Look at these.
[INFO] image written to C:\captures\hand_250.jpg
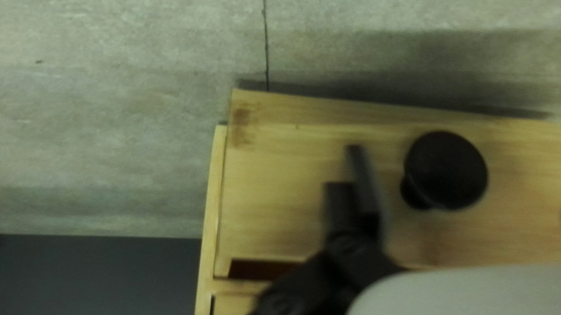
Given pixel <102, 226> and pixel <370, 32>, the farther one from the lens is pixel <102, 226>.
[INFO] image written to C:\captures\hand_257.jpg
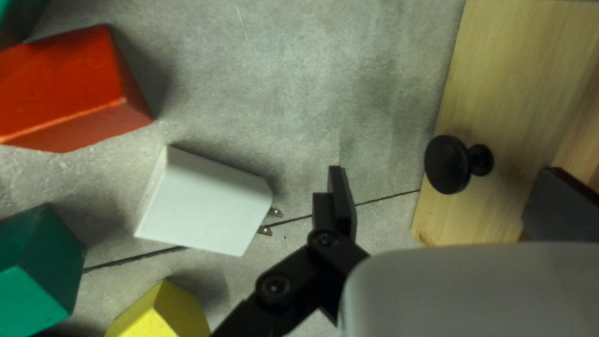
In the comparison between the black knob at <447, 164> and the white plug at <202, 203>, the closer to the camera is the white plug.
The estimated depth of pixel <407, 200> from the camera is 230 mm.
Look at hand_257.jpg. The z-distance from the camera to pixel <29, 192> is 144 mm.
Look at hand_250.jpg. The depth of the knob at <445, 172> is 170 mm.
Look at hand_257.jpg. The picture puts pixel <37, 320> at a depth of 128 mm.
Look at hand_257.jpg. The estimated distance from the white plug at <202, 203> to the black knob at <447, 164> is 126 mm.
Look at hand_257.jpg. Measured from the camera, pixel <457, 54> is 181 mm away.
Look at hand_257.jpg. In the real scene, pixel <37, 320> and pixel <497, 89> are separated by 220 mm, point to point.
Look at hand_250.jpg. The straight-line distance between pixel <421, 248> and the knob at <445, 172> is 30 mm.
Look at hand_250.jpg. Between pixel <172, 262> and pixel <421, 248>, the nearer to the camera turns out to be pixel <421, 248>.
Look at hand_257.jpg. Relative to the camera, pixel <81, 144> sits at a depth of 133 mm.
